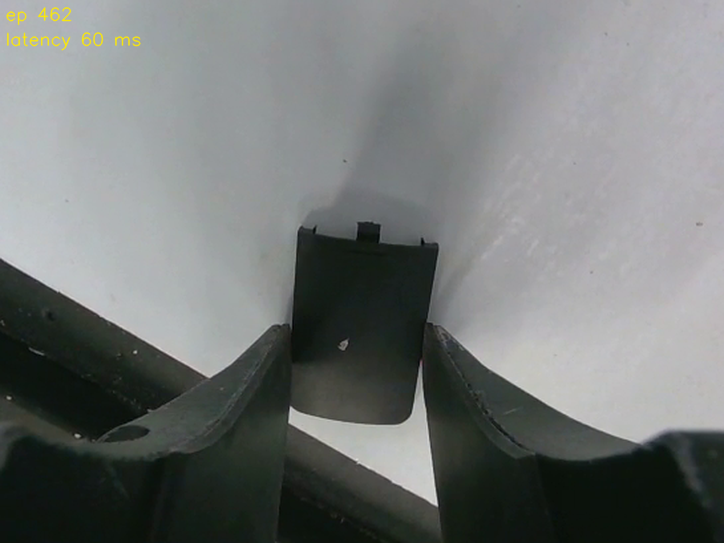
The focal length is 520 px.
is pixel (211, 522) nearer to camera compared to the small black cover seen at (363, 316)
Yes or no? yes
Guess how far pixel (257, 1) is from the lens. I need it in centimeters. 12.8 centimetres
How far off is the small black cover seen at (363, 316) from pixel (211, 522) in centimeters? 8.3 centimetres
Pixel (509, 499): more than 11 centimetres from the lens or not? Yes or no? no
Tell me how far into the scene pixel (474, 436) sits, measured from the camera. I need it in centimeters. 7.5 centimetres
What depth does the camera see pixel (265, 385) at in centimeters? 9.9 centimetres
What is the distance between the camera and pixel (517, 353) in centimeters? 15.1 centimetres
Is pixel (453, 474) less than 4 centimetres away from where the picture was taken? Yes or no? no
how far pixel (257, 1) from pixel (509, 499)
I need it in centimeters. 12.4 centimetres
